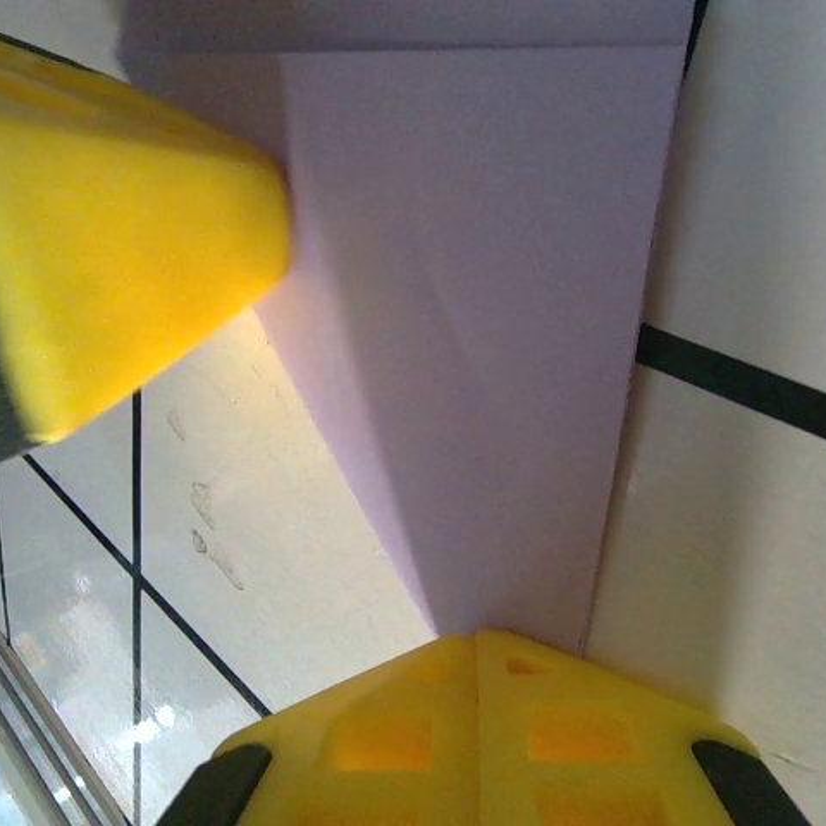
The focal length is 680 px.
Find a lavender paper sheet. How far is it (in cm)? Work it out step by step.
Pixel: (451, 319)
Opposite edges: (388, 553), (402, 50)
Span in the image = √((402 − 388)² + (553 − 50)²) = 503 px
Actual span ≈ 6.8 cm
Distance = focal length × actual span ÷ span in the image = 680 × 6.8 ÷ 503 = 9.2 cm
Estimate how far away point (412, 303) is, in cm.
8.8
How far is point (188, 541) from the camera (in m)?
0.145
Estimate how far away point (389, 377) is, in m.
0.094
